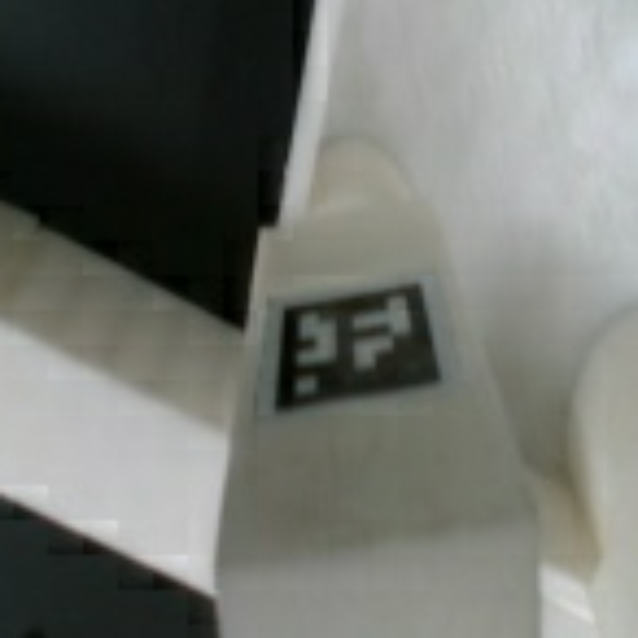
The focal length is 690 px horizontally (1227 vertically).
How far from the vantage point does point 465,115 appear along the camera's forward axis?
143mm

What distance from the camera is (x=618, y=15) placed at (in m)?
0.139

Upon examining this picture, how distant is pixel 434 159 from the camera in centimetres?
14.5

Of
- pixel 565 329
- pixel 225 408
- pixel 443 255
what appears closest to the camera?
pixel 443 255

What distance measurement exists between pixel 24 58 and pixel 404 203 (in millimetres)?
81

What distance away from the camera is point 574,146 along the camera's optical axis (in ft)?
0.473

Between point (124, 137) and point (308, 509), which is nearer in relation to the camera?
point (308, 509)

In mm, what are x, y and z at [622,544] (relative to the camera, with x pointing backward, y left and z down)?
(-129, -56, 23)

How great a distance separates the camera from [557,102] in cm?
14.2

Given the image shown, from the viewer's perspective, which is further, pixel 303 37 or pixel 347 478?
pixel 303 37

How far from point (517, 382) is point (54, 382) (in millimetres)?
97

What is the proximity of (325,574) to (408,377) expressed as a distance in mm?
23

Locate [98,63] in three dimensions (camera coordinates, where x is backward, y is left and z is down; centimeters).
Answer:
(-14.2, 4.6, -3.0)

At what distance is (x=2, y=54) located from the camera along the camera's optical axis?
5.58 inches

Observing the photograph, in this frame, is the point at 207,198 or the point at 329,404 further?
the point at 207,198

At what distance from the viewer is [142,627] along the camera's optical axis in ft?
0.557

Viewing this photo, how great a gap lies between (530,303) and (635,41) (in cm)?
3.6

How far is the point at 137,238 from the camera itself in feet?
0.490

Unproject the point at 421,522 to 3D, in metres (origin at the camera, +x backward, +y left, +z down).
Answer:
(-0.064, -0.009, 0.011)

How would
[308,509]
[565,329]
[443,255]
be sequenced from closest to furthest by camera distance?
1. [308,509]
2. [443,255]
3. [565,329]

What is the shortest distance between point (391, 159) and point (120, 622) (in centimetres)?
9.2

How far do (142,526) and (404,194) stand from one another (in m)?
0.061

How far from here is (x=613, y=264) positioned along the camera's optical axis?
0.149m
